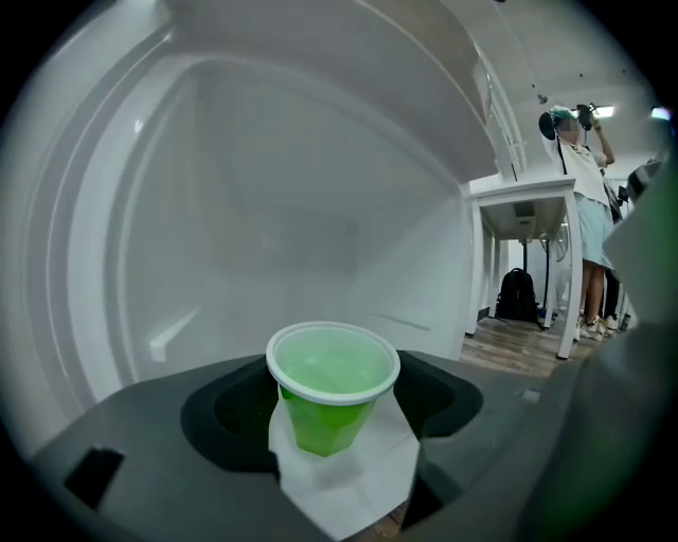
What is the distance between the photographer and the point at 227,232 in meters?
0.170

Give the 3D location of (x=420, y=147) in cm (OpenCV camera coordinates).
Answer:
(6.5, -9.8, 9.9)

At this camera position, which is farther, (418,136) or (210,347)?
(210,347)

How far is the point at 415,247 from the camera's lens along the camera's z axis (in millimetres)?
177

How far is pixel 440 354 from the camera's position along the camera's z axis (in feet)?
0.457

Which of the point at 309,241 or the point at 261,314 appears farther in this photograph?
the point at 309,241

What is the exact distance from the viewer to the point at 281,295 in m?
0.207

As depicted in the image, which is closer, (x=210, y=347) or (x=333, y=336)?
(x=333, y=336)

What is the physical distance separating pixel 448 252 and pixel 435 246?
1.6cm

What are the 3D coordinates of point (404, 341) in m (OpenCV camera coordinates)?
(0.081, 0.085, 0.177)

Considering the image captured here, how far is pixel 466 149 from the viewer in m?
0.103

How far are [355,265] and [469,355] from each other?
619 millimetres

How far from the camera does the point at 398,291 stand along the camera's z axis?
19.2 centimetres

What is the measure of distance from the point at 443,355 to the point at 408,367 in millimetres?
108

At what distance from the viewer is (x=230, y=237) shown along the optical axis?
0.565 ft

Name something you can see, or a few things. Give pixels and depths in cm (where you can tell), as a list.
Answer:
- white cupboard (265,213): 19.0 cm
- green cup (331,386)

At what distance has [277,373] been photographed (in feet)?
0.199
